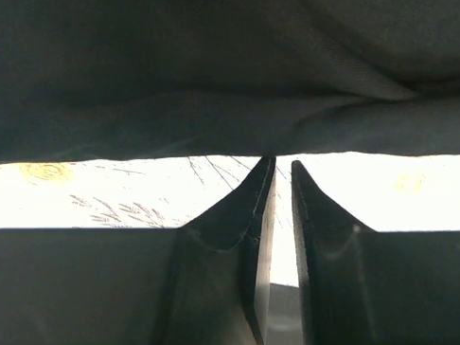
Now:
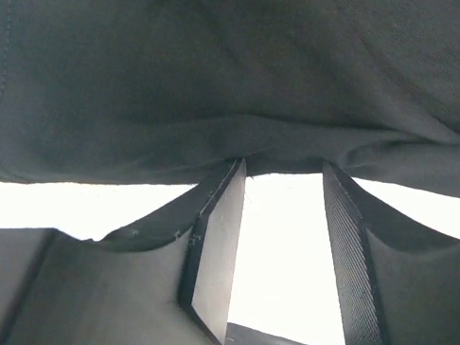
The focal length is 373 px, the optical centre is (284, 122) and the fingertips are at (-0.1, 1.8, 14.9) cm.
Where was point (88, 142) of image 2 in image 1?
[26, 126]
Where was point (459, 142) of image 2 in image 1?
[409, 98]
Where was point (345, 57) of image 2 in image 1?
[277, 17]
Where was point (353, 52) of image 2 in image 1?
[284, 11]
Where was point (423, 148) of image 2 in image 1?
[373, 109]
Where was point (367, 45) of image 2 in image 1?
[304, 0]
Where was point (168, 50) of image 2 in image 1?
[95, 21]
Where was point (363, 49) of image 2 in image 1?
[298, 6]
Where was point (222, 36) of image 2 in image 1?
[146, 2]
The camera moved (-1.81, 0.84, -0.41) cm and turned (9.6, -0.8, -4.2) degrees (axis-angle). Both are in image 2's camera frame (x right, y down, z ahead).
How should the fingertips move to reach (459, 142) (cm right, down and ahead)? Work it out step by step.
Same point in image 1: (409, 98)
Lens distortion: small
With the camera's turn undone = (409, 98) rotated by (-9.6, 0.8, 4.2) degrees = (415, 170)
Disparity in x = 415 - 459 = -44 px
Pixels from centre = 415 - 284 = 131 px
Depth = (focal length × move right - pixels from centre × move ahead) / disparity = (373 × (-1.81) - 131 × (-0.41)) / (-44) = (-675.13 - (-53.71)) / (-44) = -621.42 / (-44) = 14.1 cm
Right of the camera = (x - centre x) × depth / focal length = (459 - 284) × 14.1 / 373 = 6.6 cm
Down from the camera = (y - centre y) × depth / focal length = (142 - 122) × 14.1 / 373 = 0.8 cm
Offset = (right, down, depth) - fingertips = (6.6, 0.8, 14.1) - (-0.1, 1.8, 14.9) = (6.7, -1.0, -0.8) cm
If I closed now, would that point be between the fingertips? no
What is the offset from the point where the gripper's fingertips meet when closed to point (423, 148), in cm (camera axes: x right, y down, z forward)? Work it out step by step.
Same point in image 1: (373, 109)
Lens distortion: small
With the camera's turn undone = (373, 109) rotated by (-9.6, 0.8, 4.2) degrees = (378, 179)
Disparity in x = 378 - 423 = -45 px
Pixels from centre = 378 - 284 = 94 px
Depth = (focal length × move right - pixels from centre × move ahead) / disparity = (373 × (-1.81) - 94 × (-0.41)) / (-45) = (-675.13 - (-38.54)) / (-45) = -636.59 / (-45) = 14.1 cm
Right of the camera = (x - centre x) × depth / focal length = (423 - 284) × 14.1 / 373 = 5.3 cm
Down from the camera = (y - centre y) × depth / focal length = (148 - 122) × 14.1 / 373 = 1.0 cm
Offset = (right, down, depth) - fingertips = (5.3, 1.0, 14.1) - (-0.1, 1.8, 14.9) = (5.4, -0.8, -0.8) cm
If I closed now, would that point be between the fingertips? no
